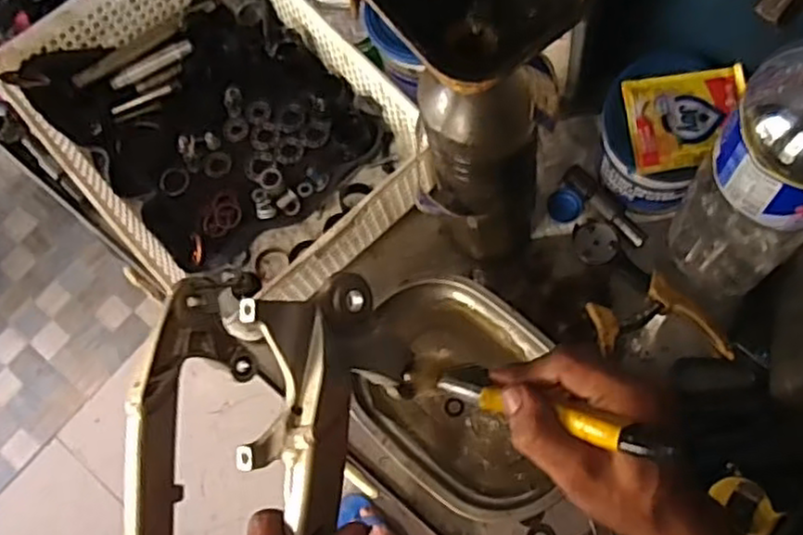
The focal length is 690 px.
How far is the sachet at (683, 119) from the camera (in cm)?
54.3
